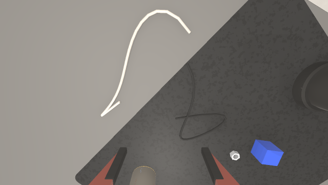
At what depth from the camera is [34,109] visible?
252mm

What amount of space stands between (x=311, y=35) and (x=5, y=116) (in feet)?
1.910

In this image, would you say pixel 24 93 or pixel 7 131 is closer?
pixel 24 93

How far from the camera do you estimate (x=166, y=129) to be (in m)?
0.264

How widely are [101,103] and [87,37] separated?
118 millimetres

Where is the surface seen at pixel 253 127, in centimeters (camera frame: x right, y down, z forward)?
(18.3, 7.2, 26.4)

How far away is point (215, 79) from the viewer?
0.781 ft

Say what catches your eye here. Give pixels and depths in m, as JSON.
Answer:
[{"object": "cube", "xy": [266, 152], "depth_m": 0.242}, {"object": "nut", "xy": [235, 156], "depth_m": 0.278}]

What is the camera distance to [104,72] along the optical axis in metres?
0.234

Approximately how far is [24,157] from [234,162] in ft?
1.511

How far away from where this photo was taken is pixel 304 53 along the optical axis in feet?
0.744

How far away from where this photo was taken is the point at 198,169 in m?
0.291

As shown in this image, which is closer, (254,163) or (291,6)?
(291,6)

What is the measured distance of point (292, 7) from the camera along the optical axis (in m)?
0.208

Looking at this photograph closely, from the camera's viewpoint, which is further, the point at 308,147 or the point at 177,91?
the point at 308,147

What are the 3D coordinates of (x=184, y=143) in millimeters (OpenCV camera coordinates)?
(43, 109, 274)

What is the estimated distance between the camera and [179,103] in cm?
25.0

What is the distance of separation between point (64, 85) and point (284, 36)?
15.66 inches
